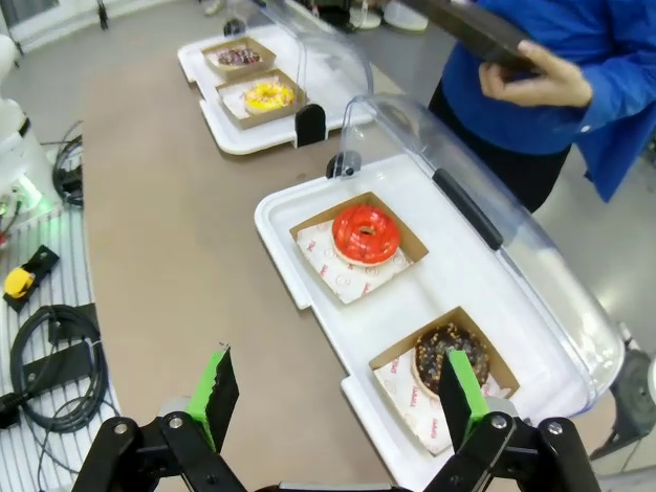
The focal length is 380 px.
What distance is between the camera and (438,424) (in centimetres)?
38.9

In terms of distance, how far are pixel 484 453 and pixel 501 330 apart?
44.1 cm

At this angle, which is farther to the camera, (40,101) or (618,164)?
(40,101)

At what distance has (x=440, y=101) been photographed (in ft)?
2.577

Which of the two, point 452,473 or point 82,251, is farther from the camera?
point 82,251

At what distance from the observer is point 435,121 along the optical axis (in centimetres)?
44.6

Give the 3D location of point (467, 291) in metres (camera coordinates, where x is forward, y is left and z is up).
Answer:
(0.495, -0.192, -0.062)

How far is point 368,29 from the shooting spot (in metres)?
2.851

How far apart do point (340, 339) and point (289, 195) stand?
0.221 m

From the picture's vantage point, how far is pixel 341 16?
2.857 metres

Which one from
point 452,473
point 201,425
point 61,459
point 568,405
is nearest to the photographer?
point 452,473

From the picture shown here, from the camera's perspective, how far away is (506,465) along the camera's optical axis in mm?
83

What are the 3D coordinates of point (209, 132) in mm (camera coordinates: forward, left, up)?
(649, 216, 208)

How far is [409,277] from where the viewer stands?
502 mm

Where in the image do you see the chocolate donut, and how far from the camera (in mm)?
[431, 349], 411 mm

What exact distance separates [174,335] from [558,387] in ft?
1.655

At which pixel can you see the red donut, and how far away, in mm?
[365,233], 514 mm

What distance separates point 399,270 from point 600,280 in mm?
1800

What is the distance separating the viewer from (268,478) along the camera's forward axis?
350mm
